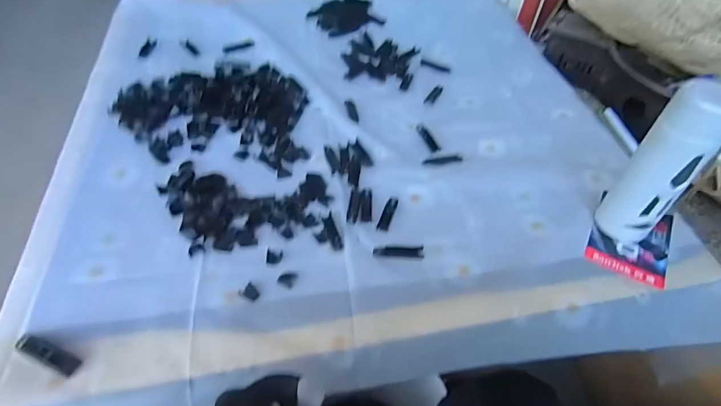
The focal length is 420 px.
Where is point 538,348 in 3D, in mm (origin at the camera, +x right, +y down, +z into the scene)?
(213, 174, 481)

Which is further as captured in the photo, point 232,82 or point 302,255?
point 232,82

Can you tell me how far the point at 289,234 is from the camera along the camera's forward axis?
0.560 meters

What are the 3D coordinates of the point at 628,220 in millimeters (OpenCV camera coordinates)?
(356, 24, 536)

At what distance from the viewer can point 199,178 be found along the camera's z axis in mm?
622

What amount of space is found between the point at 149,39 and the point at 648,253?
0.954m

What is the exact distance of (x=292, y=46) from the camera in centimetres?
88.3

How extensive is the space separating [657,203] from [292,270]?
0.465 metres

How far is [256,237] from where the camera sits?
1.827 ft

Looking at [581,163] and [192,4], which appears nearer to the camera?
[581,163]

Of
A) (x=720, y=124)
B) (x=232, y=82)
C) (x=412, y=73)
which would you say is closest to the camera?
(x=720, y=124)

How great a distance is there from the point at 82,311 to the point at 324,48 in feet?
2.104

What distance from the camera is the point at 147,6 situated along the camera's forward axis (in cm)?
92.6

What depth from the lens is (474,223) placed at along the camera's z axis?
57.5 cm

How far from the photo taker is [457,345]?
483 mm

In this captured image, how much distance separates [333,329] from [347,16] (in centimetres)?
74.9

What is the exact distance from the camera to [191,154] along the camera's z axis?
0.661 meters

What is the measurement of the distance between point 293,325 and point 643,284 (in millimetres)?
443

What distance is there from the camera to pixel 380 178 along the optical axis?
629 mm

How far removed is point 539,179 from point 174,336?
54.6 cm

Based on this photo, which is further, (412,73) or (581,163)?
(412,73)

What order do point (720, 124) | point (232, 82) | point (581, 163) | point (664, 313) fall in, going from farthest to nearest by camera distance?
1. point (232, 82)
2. point (581, 163)
3. point (664, 313)
4. point (720, 124)

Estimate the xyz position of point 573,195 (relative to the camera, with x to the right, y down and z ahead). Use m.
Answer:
(0.323, -0.011, 0.618)
